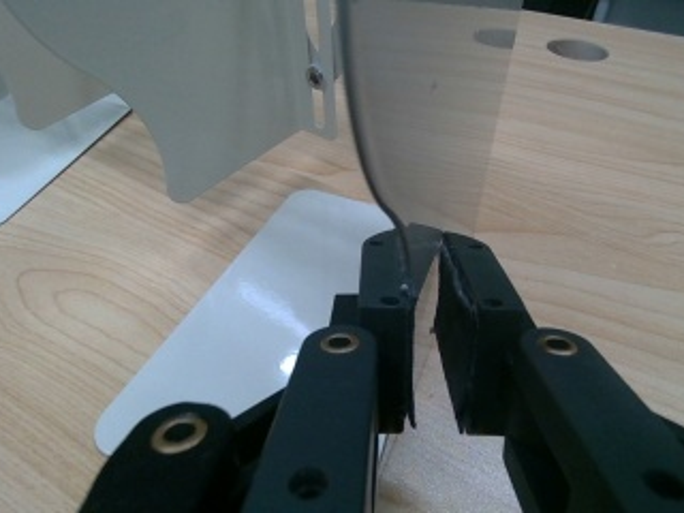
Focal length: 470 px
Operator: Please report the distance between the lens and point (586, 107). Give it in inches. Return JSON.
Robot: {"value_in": 11.5}
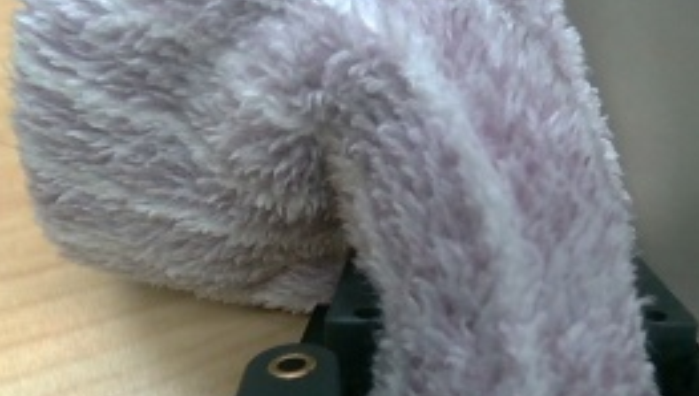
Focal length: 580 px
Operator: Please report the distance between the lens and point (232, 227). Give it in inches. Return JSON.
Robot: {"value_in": 3.9}
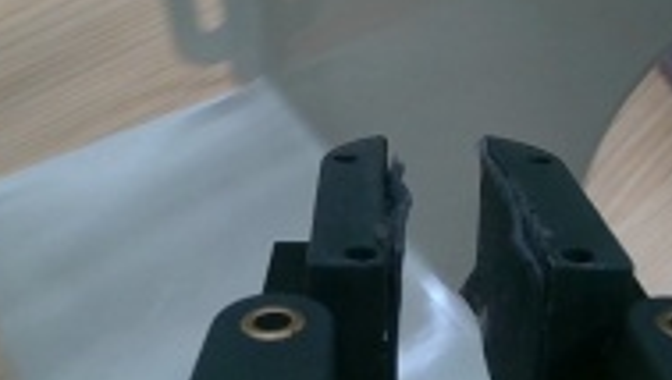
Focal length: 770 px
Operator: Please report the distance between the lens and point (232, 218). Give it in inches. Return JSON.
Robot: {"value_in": 7.3}
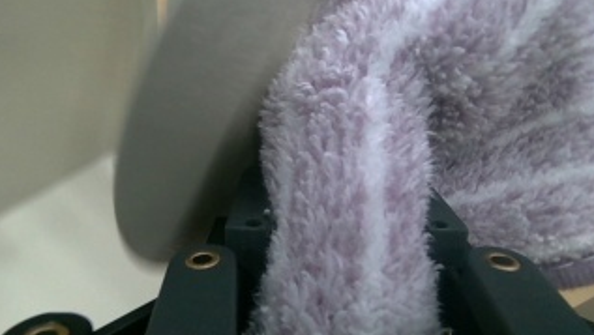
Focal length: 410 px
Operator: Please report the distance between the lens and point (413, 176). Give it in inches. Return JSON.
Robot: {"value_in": 3.1}
